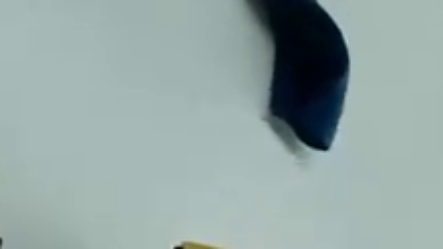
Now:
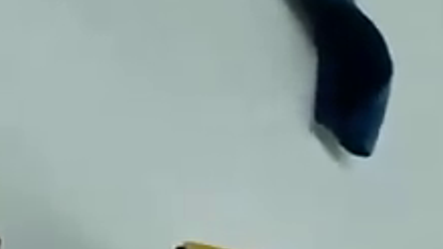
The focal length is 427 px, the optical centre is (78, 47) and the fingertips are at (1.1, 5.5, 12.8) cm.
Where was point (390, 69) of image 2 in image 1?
[347, 61]
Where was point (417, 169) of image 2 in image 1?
[388, 166]
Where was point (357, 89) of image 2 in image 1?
[313, 82]
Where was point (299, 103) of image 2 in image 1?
[255, 96]
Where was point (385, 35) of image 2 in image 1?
[342, 27]
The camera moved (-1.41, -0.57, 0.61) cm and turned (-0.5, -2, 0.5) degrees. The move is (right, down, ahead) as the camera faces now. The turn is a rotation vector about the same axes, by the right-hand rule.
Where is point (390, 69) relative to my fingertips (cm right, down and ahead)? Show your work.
Same point in image 1: (347, 61)
Lens distortion: too large to triangulate
Depth ≈ 16.2 cm
Right of the camera ≈ 14.7 cm
Down from the camera ≈ 1.1 cm
From the fingertips = (right, down, depth) - fingertips = (14.7, 1.1, 16.2) - (1.1, 5.5, 12.8) = (13.6, -4.4, 3.4) cm
Would closing now pinch that exact spot? no
